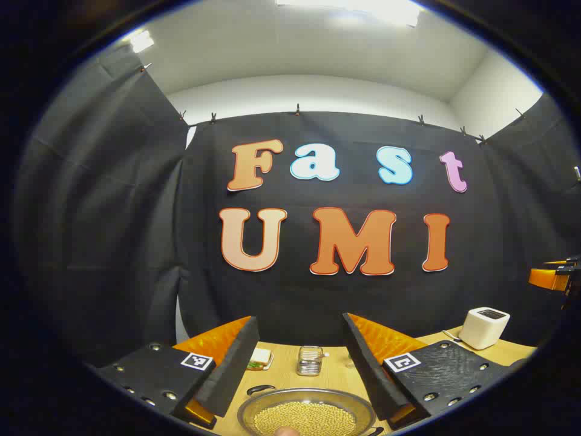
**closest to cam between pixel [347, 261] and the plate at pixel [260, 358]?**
plate at pixel [260, 358]

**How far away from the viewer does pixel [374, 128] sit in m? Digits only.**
0.839

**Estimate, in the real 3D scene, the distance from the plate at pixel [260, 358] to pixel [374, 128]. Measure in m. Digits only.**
1.250

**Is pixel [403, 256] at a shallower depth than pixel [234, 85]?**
yes

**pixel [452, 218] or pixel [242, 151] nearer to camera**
pixel [452, 218]

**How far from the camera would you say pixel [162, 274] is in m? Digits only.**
0.718

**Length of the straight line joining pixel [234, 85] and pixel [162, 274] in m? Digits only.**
1.433

